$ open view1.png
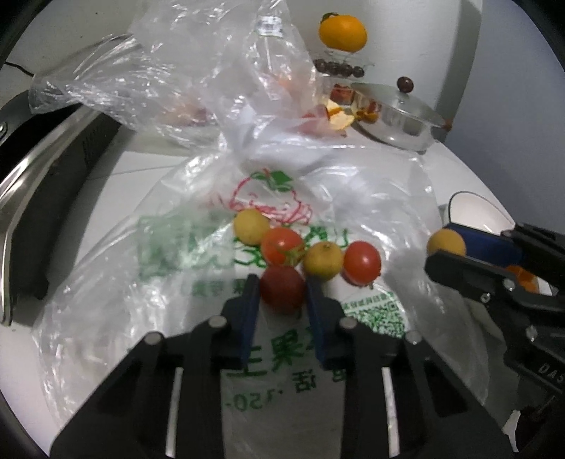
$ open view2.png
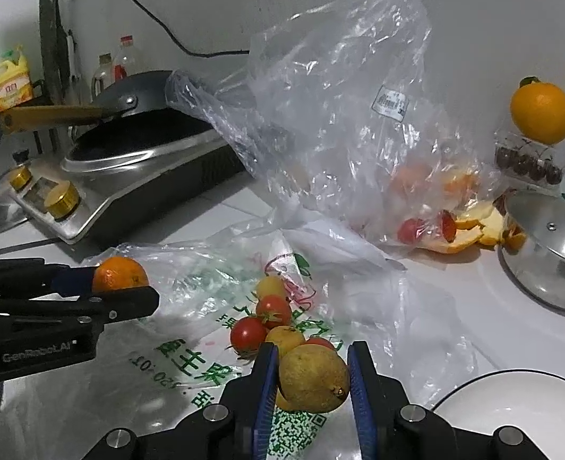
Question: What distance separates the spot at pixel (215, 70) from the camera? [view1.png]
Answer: About 0.153m from the camera.

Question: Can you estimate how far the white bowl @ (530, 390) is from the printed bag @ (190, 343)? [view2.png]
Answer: The distance is about 0.250m.

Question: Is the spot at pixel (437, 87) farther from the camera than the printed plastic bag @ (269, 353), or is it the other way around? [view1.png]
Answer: The farther one is the spot at pixel (437, 87).

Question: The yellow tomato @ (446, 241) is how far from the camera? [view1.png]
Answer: I'd say 0.091m.

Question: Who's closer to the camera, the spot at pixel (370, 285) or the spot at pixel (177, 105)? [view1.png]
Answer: The spot at pixel (370, 285) is closest.

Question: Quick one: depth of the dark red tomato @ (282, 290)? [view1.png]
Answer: 0.111m from the camera.

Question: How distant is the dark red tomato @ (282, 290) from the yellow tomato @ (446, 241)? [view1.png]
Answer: Looks like 0.093m.

